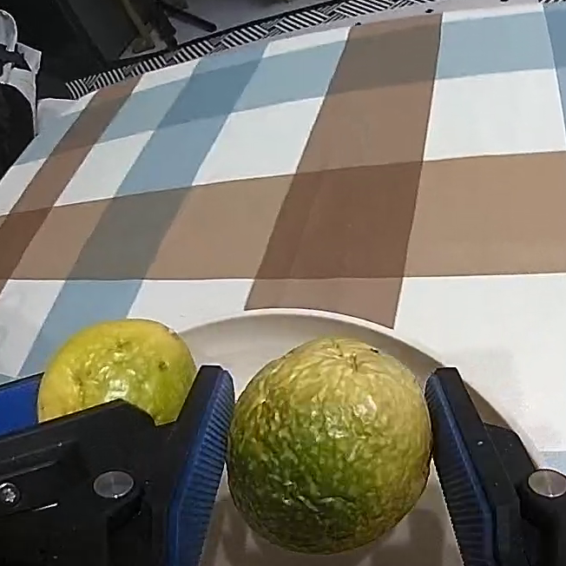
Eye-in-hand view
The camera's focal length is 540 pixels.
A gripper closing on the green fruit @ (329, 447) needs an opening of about 4.1 cm.
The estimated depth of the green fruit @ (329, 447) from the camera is 9.6 cm.
